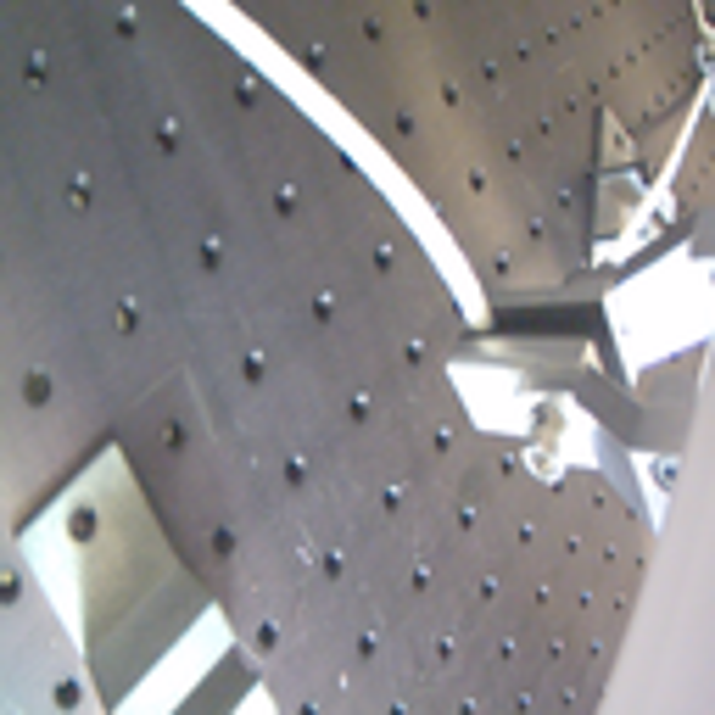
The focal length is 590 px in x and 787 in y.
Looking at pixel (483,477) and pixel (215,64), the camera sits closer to pixel (215,64).
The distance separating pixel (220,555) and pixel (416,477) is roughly 6.8cm.
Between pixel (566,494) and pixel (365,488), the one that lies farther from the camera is pixel (566,494).
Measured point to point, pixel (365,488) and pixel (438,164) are 8.3cm apart.
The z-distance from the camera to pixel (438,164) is 19.2cm.
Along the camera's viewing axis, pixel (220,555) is 14.6cm out.
